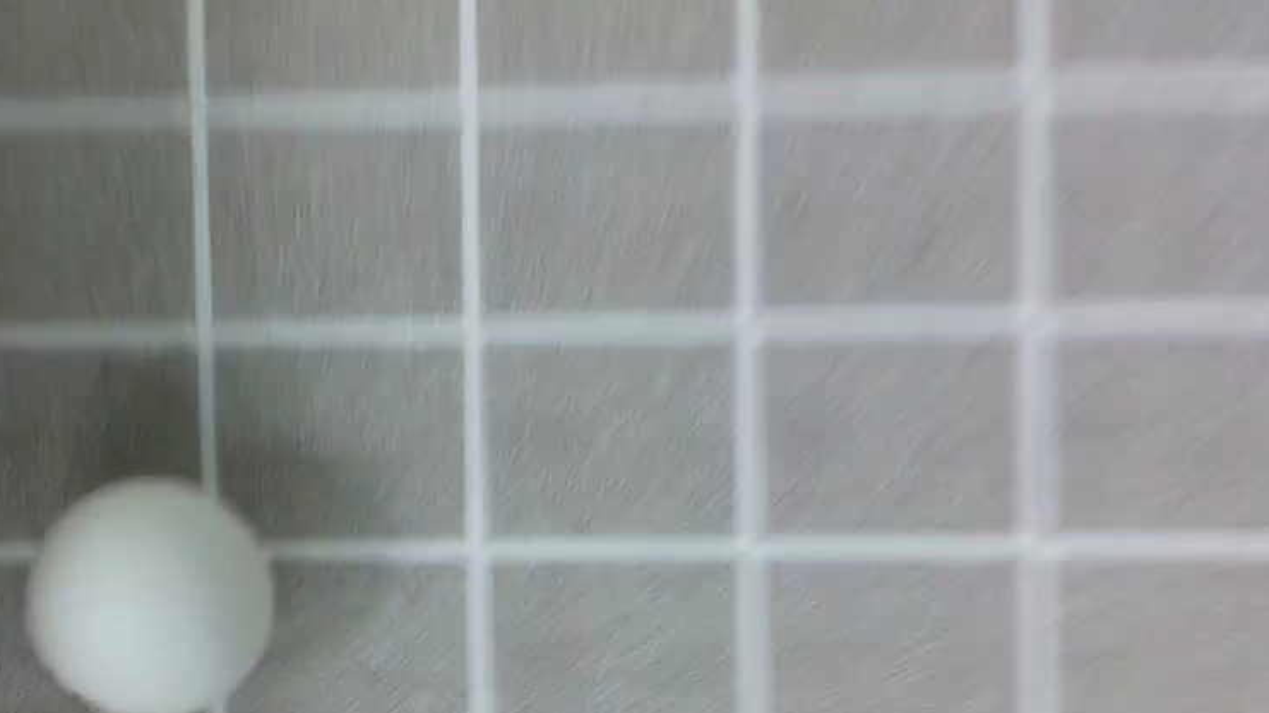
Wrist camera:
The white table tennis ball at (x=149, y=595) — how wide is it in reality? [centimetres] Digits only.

3.9

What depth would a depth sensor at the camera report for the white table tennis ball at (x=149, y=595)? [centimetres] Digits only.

24.7

